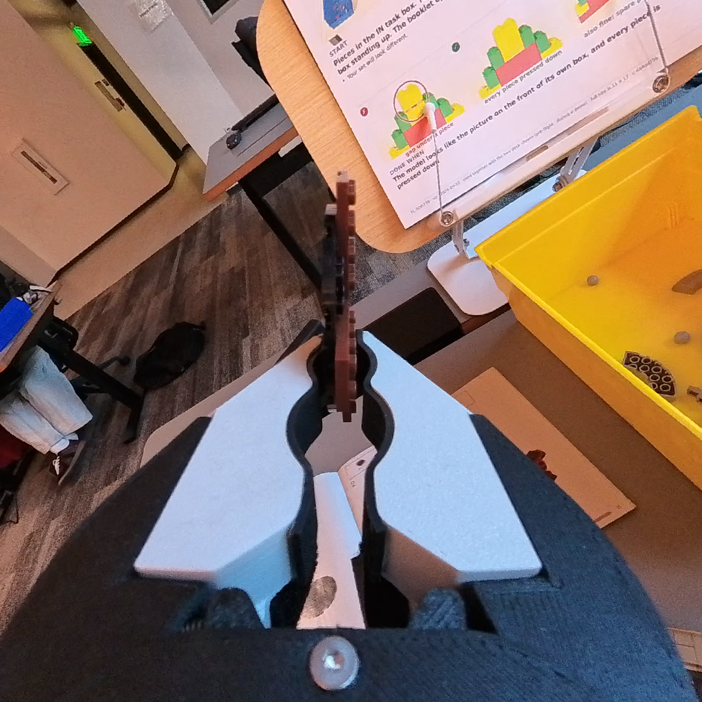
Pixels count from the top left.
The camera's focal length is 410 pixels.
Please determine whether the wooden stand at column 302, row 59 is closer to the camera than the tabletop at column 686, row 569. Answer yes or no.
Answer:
No
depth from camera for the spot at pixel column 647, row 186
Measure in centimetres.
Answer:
It's 39.6 centimetres away.
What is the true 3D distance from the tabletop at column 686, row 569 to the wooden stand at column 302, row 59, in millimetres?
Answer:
Around 464 millimetres, point to point.
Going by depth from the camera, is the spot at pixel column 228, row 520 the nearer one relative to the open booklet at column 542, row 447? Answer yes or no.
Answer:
Yes
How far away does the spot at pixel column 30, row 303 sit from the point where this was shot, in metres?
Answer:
The spot at pixel column 30, row 303 sits about 2.124 metres away.
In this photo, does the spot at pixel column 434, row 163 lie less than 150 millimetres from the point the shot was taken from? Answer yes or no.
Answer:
No
